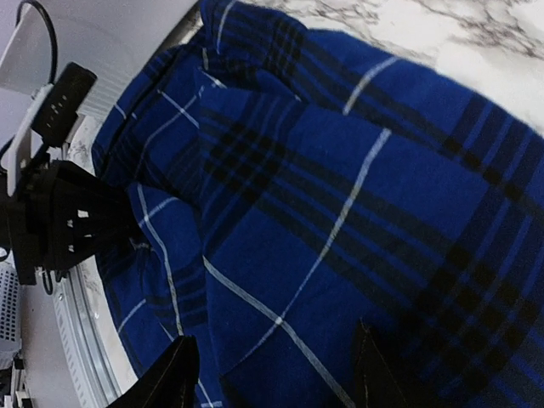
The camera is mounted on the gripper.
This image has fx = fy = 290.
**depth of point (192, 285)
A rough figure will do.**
0.16 m.

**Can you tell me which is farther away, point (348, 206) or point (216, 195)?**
Point (216, 195).

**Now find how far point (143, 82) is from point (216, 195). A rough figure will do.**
0.16 m.

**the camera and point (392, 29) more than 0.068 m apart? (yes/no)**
Yes.

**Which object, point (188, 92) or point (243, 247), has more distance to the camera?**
Point (188, 92).

